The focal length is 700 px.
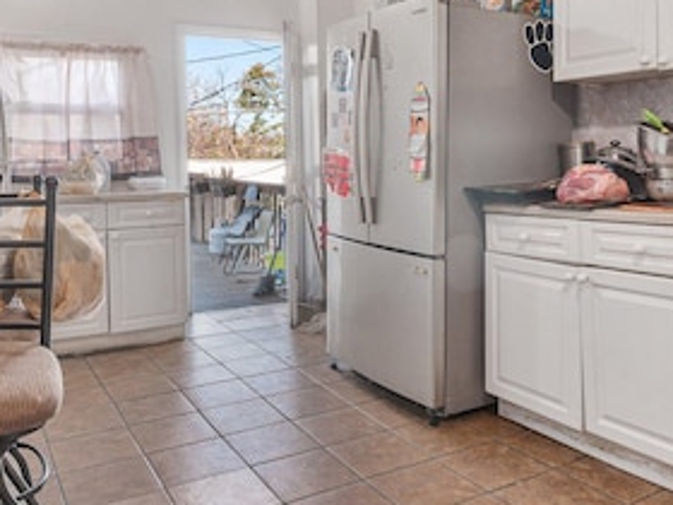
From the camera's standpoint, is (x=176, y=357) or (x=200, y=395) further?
(x=176, y=357)

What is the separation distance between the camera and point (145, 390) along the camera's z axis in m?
3.47

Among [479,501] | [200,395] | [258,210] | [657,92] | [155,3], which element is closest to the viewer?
[479,501]

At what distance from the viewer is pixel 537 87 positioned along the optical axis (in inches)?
118

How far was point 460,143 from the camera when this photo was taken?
2.81 metres

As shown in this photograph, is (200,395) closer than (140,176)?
Yes

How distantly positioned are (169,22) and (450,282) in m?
3.13

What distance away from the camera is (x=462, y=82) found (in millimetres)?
2783

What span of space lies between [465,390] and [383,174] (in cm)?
97

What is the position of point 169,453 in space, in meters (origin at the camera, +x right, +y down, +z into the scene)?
(-0.60, 0.71, 2.77)

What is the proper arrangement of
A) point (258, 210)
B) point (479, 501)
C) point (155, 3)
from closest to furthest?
1. point (479, 501)
2. point (155, 3)
3. point (258, 210)

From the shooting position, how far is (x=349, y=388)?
3407 millimetres

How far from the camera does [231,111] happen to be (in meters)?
6.76

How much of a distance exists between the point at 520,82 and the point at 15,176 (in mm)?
3320

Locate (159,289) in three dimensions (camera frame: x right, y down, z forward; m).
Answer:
(-1.01, 0.18, 4.19)

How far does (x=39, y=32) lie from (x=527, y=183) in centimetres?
339

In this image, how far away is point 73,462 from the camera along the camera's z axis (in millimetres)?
2731

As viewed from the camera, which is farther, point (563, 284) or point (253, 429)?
point (253, 429)

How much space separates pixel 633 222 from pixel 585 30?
0.95m

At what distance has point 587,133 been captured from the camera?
122 inches

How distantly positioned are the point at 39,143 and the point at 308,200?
181 cm

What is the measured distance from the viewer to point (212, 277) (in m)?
6.33

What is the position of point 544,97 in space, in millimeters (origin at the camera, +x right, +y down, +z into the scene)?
(943, -706, 3026)
